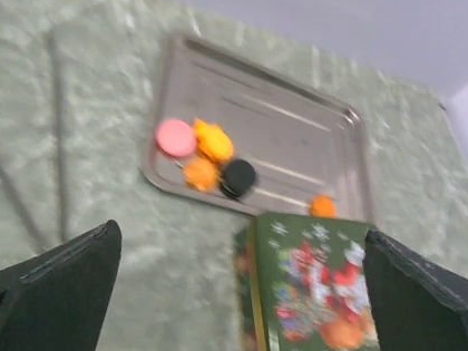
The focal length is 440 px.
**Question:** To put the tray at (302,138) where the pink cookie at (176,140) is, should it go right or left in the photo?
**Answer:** left

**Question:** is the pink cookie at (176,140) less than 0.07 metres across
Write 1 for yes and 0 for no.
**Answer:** 1

